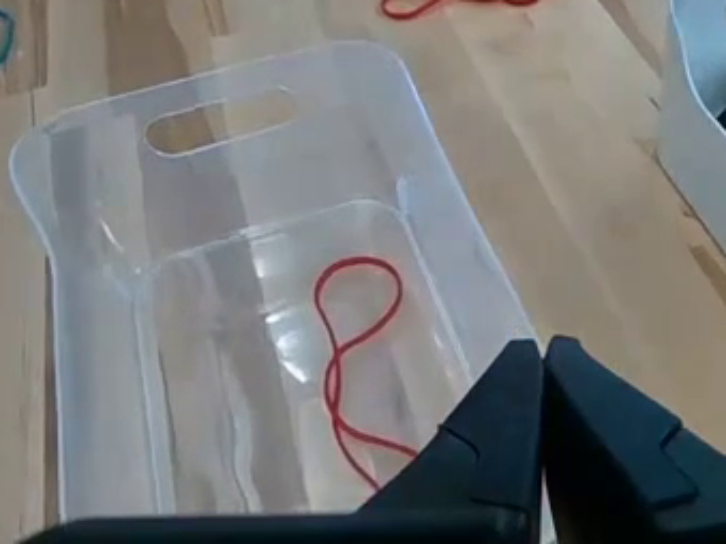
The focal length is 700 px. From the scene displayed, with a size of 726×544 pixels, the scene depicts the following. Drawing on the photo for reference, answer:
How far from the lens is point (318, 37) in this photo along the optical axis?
40.1 cm

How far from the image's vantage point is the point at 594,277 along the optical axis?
0.282 metres

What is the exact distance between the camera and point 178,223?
32.7 centimetres

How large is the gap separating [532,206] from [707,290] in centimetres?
8.5

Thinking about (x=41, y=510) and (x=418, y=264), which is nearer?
(x=41, y=510)

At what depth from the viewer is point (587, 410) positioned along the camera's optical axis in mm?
75

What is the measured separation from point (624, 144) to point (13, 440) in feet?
0.936

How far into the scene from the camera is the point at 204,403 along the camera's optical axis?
10.96 inches

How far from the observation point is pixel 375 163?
13.09 inches

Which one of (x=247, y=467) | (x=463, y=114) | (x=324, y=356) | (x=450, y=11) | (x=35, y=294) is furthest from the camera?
(x=450, y=11)

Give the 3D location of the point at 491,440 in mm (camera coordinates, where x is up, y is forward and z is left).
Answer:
(-17, 69, -13)

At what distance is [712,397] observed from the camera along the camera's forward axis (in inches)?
9.63

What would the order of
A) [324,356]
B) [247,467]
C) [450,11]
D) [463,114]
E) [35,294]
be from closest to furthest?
[247,467]
[324,356]
[35,294]
[463,114]
[450,11]

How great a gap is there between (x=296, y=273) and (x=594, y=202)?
0.448 feet

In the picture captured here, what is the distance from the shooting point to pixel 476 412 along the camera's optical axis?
0.075m

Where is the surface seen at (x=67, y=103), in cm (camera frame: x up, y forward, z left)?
(8.9, 39.4, 15.3)

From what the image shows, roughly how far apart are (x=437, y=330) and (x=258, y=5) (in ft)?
0.826

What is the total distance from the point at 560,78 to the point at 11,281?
0.276m

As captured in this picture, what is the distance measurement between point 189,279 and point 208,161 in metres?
0.052

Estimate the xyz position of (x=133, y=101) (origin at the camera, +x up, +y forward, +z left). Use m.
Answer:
(0.061, 0.264, 0.080)

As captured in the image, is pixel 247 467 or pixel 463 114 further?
pixel 463 114

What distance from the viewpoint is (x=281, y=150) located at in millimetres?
302

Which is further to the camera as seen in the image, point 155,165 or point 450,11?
point 450,11
